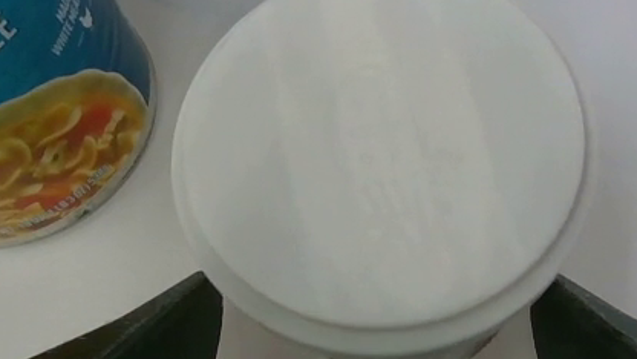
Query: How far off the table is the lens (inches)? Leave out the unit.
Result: 5.9
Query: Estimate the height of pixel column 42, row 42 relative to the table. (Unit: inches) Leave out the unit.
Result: 2.1
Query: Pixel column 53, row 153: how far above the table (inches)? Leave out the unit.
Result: 1.2
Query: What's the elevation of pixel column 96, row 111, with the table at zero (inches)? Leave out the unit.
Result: 1.1
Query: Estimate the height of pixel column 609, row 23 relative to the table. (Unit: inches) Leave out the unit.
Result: 0.0
